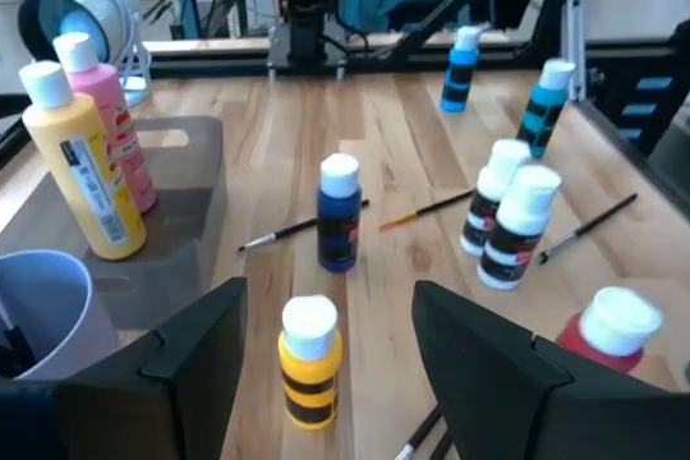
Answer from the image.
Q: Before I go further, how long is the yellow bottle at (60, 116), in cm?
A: 16.4 cm.
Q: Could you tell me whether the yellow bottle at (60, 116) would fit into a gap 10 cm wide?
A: Yes.
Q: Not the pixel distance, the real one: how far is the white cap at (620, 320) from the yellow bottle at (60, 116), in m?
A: 0.351 m.
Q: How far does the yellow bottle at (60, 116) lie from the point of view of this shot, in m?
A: 0.285 m.
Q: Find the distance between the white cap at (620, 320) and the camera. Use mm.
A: 193 mm.
